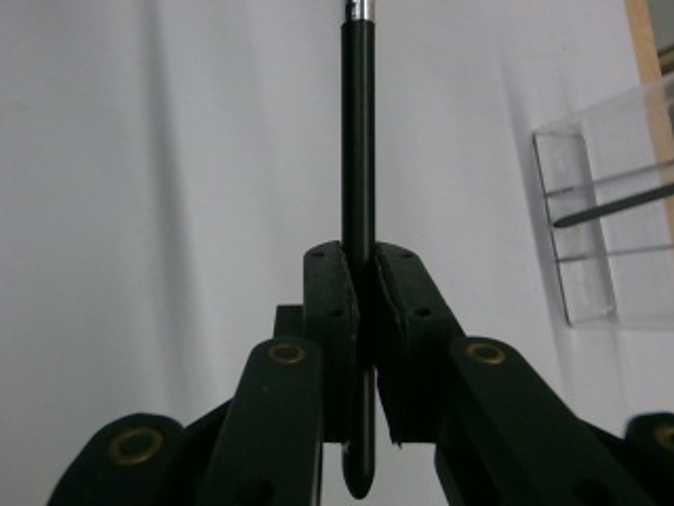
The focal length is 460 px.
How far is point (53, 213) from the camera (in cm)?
15.5
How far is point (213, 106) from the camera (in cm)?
18.9
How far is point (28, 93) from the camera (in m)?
0.16
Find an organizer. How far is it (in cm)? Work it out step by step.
Position in the image: (651, 161)
Endpoints: (649, 85), (649, 327)
Span in the image = 327 - 85 = 242 px
Physical span ≈ 12.5 cm
Depth = focal length × physical span / span in the image = 460 × 12.5 / 242 = 23.8 cm
